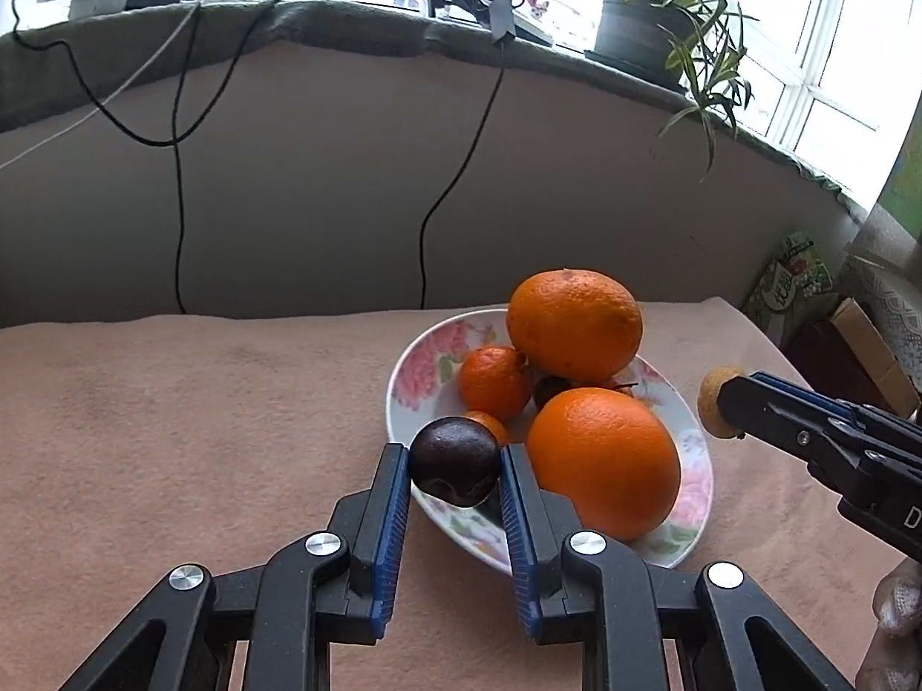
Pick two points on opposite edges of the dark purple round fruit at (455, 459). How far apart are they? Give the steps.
Real span ~ 2.4 cm
Opposite edges: (450, 504), (461, 417)
Apparent span = sqrt((461 - 450)**2 + (504 - 417)**2) = 88 px
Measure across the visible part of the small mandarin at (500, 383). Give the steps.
Real span ~ 3.9 cm
Opposite edges: (459, 370), (531, 393)
Apparent span = sqrt((531 - 459)**2 + (393 - 370)**2) = 76 px
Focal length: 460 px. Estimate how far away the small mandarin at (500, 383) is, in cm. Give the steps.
Distance from the camera = focal length * real span / apparent span = 460 * 3.9 / 76 = 23.6 cm
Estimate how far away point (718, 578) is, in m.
0.06
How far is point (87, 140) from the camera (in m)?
0.26
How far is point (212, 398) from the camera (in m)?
0.22
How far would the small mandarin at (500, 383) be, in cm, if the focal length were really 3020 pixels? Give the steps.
Distance from the camera = focal length * real span / apparent span = 3020 * 3.9 / 76 = 155.0 cm
